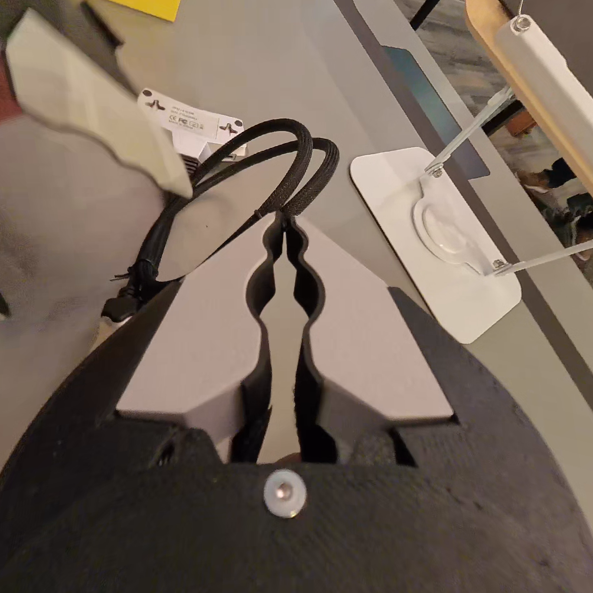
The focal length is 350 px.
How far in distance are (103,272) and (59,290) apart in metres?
0.026

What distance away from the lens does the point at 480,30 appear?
261 mm

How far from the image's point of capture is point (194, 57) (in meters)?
0.318

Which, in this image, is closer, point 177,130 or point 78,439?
point 78,439

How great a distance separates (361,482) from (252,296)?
54mm

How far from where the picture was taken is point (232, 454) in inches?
8.93

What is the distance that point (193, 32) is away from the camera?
1.078 feet

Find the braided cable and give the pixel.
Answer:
(310, 184)

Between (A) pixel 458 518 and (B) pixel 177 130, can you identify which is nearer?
(A) pixel 458 518

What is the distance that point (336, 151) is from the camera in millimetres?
171

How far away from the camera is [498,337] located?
0.391m

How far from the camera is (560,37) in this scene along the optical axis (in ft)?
0.791

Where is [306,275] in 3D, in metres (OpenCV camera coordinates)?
(0.002, -0.007, 0.102)

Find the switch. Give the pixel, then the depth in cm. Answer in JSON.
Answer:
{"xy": [191, 118], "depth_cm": 27.3}

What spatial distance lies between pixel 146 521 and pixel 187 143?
10.63 inches

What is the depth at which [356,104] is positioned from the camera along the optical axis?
0.422m

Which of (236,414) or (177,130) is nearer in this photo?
(236,414)

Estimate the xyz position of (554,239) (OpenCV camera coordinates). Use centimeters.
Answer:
(38.7, -9.1, 53.6)

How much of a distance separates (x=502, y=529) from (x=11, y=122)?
1.045ft
